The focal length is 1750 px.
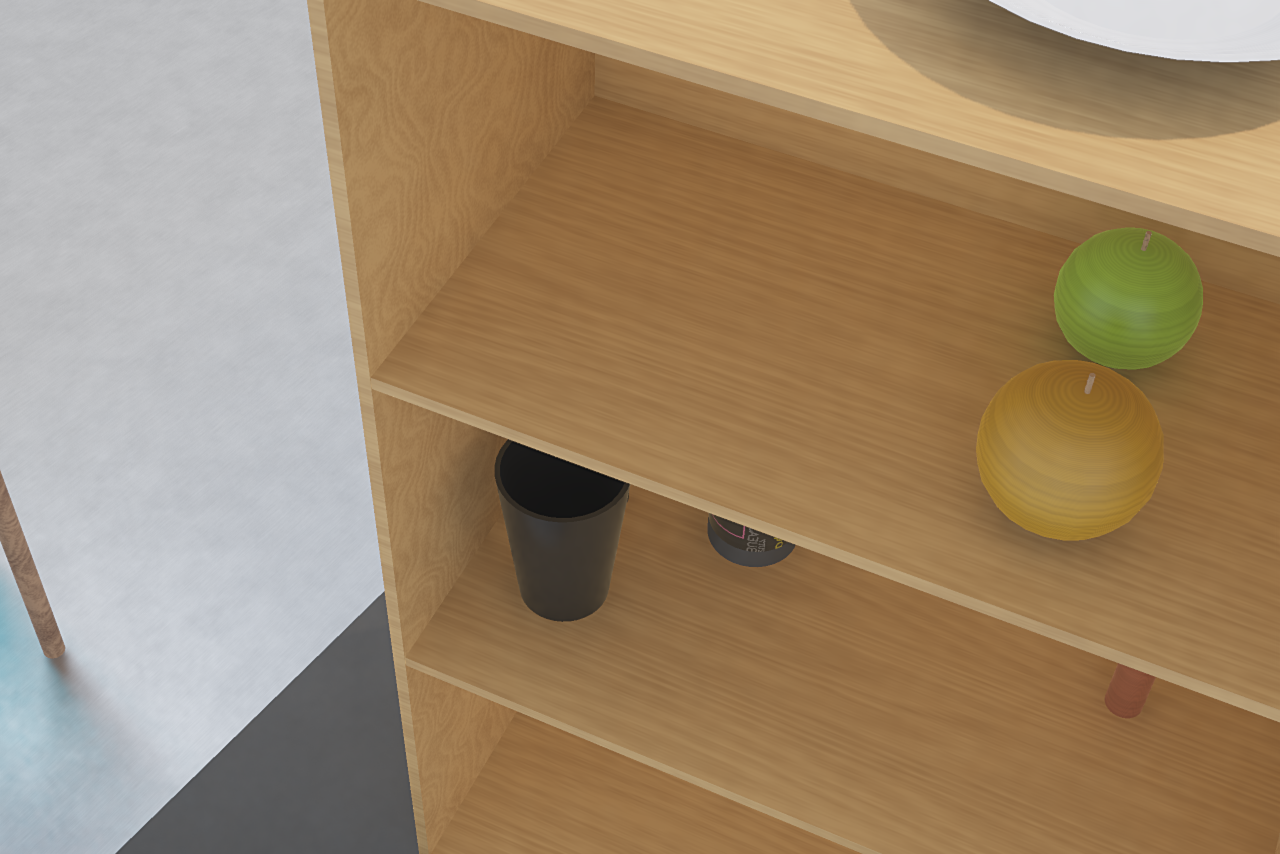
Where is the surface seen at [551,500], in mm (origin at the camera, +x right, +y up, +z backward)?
(-52, -43, -1025)

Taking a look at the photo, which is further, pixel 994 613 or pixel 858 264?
pixel 858 264

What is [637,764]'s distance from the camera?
1.226 meters

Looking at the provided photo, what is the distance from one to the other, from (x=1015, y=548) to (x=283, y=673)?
162.9 cm

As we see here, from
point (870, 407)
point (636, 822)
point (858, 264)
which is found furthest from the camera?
point (636, 822)

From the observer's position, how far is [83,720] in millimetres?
2198

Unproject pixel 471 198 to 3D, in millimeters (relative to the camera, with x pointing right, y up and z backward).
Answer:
(-84, 114, -873)

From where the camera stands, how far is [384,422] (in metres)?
0.865

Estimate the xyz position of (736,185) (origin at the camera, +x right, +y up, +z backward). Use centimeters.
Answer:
(5.2, 12.9, -93.6)

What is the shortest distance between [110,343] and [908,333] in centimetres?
201.6

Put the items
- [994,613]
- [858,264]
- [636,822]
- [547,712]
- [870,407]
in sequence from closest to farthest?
1. [994,613]
2. [870,407]
3. [858,264]
4. [547,712]
5. [636,822]

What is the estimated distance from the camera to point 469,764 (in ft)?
3.900

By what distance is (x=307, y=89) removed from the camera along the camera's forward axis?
10.121ft

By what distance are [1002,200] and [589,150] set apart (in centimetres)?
22.3

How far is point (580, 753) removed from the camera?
123.0 centimetres

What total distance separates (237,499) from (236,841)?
130.8cm

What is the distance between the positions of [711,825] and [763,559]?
24.3cm

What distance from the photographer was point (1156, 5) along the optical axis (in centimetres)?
64.7

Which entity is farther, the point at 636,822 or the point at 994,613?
the point at 636,822

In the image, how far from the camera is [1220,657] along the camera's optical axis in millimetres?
736

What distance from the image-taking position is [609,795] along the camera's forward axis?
47.58 inches

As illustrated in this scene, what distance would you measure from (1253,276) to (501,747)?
61.7 cm
